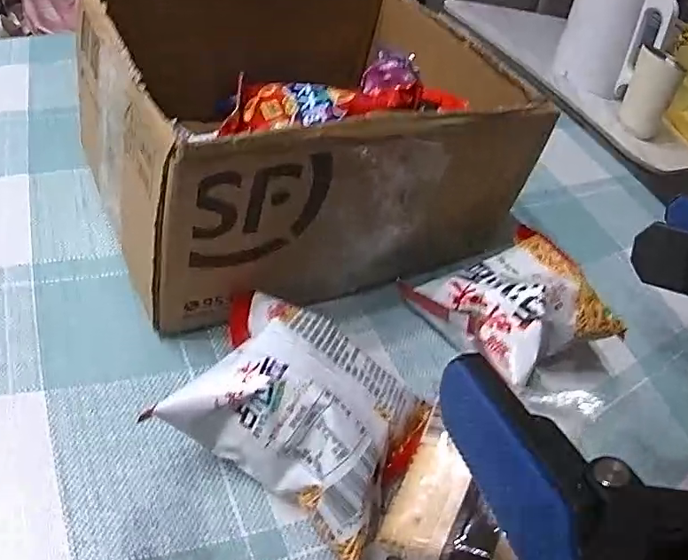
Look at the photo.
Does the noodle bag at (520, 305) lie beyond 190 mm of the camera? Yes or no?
yes
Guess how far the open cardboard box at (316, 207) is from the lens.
about 261 mm
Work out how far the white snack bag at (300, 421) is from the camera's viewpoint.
about 211 mm
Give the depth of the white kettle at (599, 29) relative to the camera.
about 1008 mm
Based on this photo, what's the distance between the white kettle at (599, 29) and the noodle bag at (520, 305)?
about 1009 mm
